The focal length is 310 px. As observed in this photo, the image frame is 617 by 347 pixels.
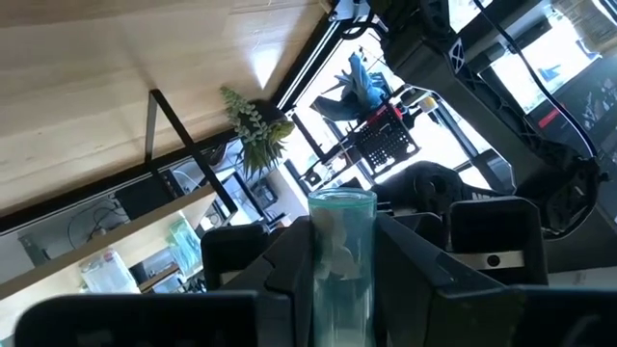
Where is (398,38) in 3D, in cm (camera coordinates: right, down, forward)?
(10.7, -17.5, 40.1)

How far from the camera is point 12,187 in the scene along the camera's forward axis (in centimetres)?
37.3

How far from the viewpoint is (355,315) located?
9.3 centimetres

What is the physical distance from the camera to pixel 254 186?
4423mm

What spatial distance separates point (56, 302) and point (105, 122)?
41.1 cm

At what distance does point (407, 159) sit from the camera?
7.860 feet

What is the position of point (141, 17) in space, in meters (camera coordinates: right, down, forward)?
(-0.154, -0.137, 0.272)

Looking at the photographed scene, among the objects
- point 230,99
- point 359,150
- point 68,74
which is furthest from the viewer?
point 359,150

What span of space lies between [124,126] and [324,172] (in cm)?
281.5

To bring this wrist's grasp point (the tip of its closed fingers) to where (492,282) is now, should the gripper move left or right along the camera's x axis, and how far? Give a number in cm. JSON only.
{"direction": "right", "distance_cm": 2.5}

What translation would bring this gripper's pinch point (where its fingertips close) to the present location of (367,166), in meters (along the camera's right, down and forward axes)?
(0.429, -0.081, 2.513)

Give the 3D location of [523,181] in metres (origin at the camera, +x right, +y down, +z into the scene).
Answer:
(0.292, 0.011, 0.436)

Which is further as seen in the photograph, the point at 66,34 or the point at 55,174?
the point at 55,174

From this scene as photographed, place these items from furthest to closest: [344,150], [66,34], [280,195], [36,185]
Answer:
[280,195] > [344,150] > [36,185] > [66,34]

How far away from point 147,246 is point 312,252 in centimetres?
37.7

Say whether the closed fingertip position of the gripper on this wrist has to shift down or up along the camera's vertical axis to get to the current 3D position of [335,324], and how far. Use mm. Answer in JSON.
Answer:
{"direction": "down", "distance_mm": 27}

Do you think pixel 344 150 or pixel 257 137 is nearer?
pixel 257 137

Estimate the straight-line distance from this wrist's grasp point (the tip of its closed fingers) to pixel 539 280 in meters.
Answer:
0.128

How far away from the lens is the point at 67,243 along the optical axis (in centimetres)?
269.8

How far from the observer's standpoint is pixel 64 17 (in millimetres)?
232

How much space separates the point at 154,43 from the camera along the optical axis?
1.016 ft

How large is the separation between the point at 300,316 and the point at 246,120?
0.511 m

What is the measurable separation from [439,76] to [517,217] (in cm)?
27.6

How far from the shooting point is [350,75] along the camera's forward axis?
317.1cm

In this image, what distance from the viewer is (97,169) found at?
1.493ft

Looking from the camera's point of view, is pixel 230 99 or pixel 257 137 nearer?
pixel 230 99

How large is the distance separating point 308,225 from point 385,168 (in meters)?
2.518
